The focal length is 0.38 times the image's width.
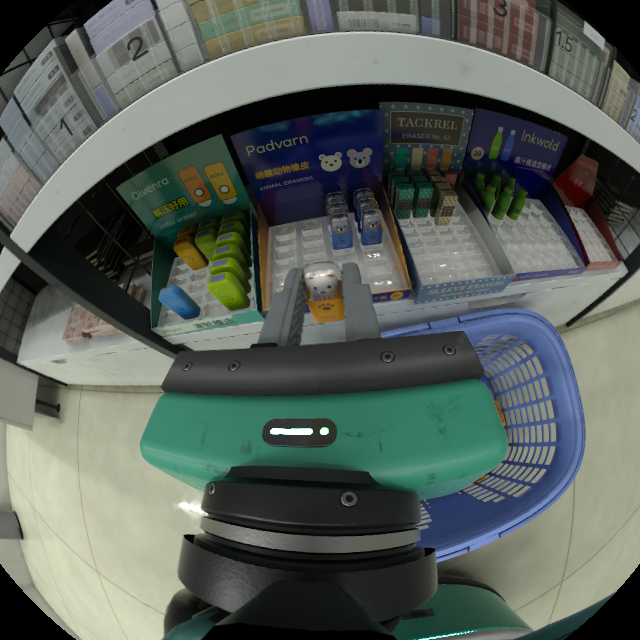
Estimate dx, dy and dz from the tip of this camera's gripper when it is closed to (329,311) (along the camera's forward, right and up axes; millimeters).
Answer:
(0, 4, -23)

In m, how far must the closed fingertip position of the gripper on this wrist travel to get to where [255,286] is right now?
0.117

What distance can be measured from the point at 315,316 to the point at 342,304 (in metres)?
0.023

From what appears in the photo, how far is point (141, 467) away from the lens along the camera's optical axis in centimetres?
46.1

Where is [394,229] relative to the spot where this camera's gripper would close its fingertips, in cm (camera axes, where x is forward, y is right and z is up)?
(9.3, 8.2, 7.5)

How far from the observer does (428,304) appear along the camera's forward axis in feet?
0.882

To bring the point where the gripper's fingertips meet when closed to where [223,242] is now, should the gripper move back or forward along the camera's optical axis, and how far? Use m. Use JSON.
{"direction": "forward", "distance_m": 0.085}

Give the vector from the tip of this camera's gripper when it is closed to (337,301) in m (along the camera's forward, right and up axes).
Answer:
(-0.010, 0.008, -0.017)

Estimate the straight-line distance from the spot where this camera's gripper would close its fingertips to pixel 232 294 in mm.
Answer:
121

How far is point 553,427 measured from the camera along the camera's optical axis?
1.176 ft

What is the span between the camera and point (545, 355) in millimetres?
274

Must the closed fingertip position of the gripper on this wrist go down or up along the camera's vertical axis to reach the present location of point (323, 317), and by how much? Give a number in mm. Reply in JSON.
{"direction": "down", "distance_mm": 27}

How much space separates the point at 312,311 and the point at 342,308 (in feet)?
0.067

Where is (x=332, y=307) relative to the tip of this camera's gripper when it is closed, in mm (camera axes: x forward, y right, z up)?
(-4, 5, -20)

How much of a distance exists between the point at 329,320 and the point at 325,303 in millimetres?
25

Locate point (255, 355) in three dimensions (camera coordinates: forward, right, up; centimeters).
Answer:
(8.1, -2.2, -1.2)

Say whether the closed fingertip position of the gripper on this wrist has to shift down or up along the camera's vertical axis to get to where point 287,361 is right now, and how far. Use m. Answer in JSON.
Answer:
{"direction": "down", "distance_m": 0.042}

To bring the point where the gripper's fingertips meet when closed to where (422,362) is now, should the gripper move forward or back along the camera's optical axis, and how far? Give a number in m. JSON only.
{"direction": "back", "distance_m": 0.095}

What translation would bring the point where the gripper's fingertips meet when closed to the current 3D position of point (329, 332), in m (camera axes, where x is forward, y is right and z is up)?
(0.154, 0.010, -0.045)

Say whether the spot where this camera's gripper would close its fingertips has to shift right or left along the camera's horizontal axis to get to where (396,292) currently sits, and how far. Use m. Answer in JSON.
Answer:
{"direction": "right", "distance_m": 0.077}
